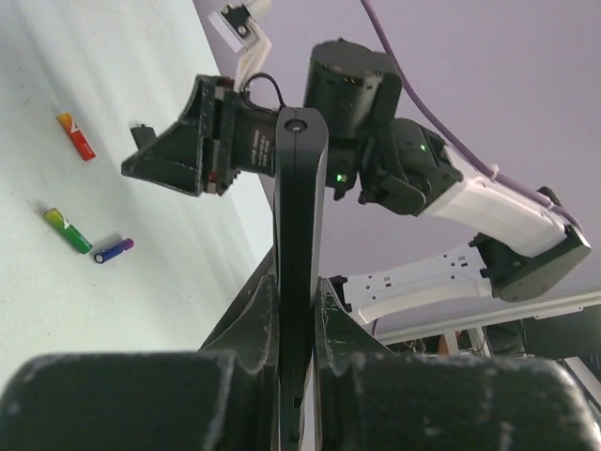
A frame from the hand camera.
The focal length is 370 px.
In this picture, how far from the camera is pixel [11, 255] (cm)? Roughly is fine.
Answer: It's about 25 cm away.
From where the camera sits, does pixel [550, 73] lie nearer than pixel [66, 138]? (yes/no)
Answer: no
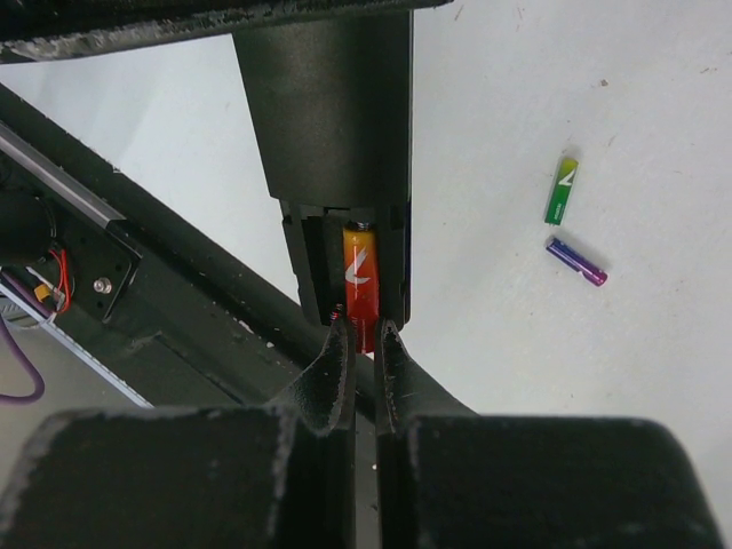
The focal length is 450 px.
In this picture, how far from the camera is pixel [694, 276] (cm)? Roughly is fine.
Answer: It's about 29 cm away.
From where the camera sits, does pixel [345, 222] lie nearer than pixel [432, 141]? (yes/no)
Answer: yes
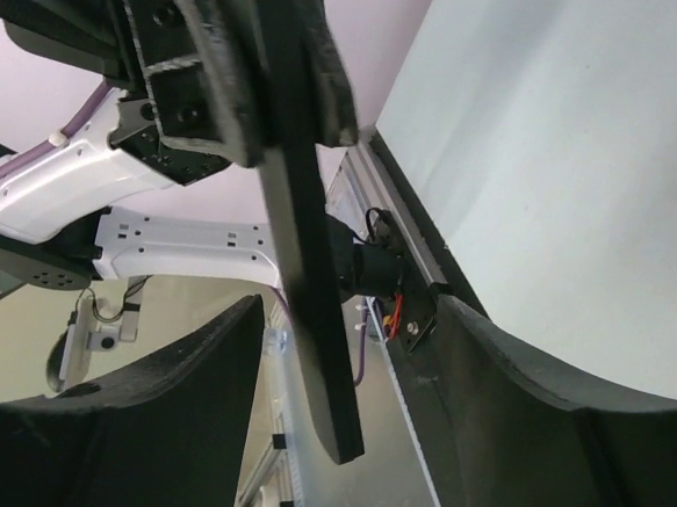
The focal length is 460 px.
In this picture, how far from the camera is pixel [426, 265] (cm)? Roughly is fine.
Answer: It's about 52 cm away.
From where the camera sits, does pixel [316, 31] lie nearer than pixel [568, 11]? (yes/no)
Answer: yes
